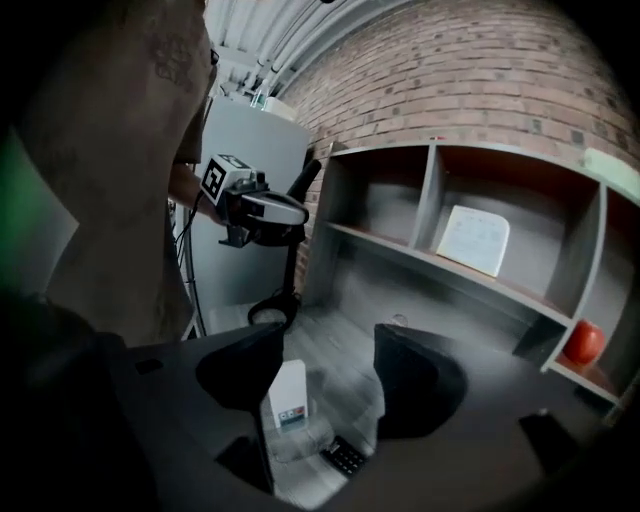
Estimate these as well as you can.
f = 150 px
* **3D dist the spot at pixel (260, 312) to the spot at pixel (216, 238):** 41 cm.
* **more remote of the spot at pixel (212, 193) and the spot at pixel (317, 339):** The spot at pixel (317, 339).
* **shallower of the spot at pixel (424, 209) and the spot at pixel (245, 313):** The spot at pixel (424, 209).
